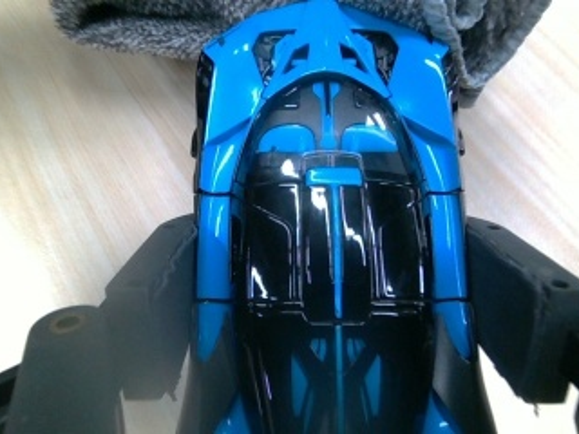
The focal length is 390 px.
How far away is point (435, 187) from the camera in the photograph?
82 millimetres

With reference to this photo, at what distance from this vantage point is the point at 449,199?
0.082 metres

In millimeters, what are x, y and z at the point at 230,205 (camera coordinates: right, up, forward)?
(-12, 2, 83)

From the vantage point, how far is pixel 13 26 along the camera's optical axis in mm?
185

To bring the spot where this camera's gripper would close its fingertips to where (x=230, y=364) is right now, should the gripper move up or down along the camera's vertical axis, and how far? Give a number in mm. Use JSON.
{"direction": "down", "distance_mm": 22}

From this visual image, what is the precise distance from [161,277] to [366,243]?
0.127 ft

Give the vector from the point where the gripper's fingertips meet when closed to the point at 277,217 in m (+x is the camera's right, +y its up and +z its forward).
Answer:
(-0.012, 0.006, -0.033)

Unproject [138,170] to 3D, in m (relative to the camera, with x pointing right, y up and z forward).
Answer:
(-0.060, 0.018, 0.157)

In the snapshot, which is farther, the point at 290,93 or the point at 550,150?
the point at 550,150

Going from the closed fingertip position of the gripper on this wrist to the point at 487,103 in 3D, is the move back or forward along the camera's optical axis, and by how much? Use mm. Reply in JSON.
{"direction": "forward", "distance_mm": 52}

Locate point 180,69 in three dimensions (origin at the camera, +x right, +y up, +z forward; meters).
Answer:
(-0.048, 0.065, 0.174)

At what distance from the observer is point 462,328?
7.7 centimetres

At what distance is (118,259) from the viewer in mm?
145

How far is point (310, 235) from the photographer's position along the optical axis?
0.256ft

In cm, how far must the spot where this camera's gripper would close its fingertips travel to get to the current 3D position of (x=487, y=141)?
9.2

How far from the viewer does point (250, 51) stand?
0.300 ft

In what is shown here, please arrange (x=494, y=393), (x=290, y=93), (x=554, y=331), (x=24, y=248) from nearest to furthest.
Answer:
1. (x=554, y=331)
2. (x=290, y=93)
3. (x=494, y=393)
4. (x=24, y=248)

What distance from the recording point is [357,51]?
0.089 meters

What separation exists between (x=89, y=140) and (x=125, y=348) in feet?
0.417

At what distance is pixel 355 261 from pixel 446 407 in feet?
0.104

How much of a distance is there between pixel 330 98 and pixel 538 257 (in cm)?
5.2

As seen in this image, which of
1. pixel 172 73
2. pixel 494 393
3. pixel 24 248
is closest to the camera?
pixel 494 393

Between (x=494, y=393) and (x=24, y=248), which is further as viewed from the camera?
(x=24, y=248)

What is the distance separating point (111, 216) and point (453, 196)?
12.4cm

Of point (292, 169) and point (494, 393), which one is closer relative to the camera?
point (292, 169)

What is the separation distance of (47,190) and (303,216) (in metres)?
0.125

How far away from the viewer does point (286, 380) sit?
0.075 m
